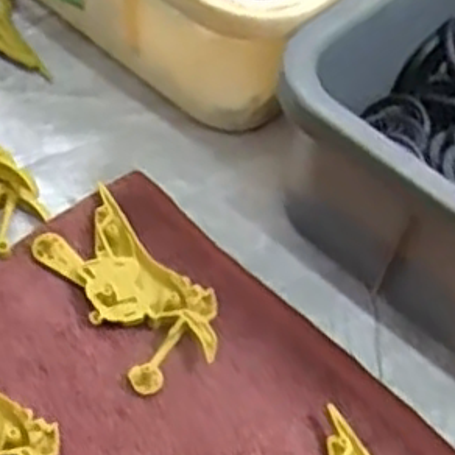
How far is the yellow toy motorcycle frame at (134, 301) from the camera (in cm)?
43.9
